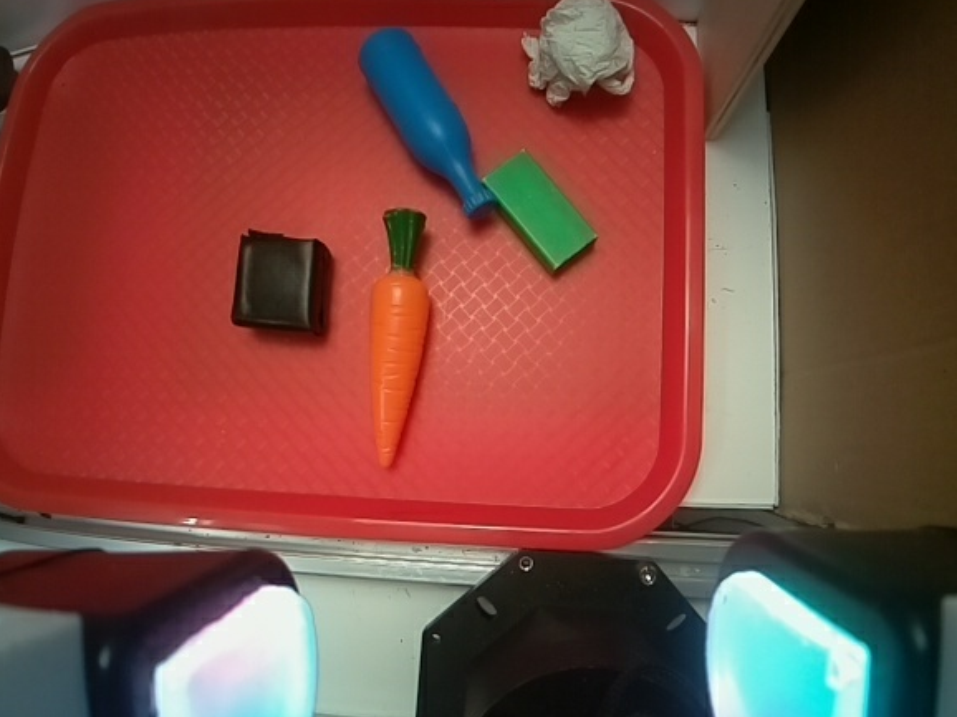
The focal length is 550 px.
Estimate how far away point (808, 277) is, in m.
0.262
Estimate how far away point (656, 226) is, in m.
0.297
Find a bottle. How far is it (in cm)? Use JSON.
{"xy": [429, 121], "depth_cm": 27.7}
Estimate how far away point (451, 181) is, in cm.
28.6
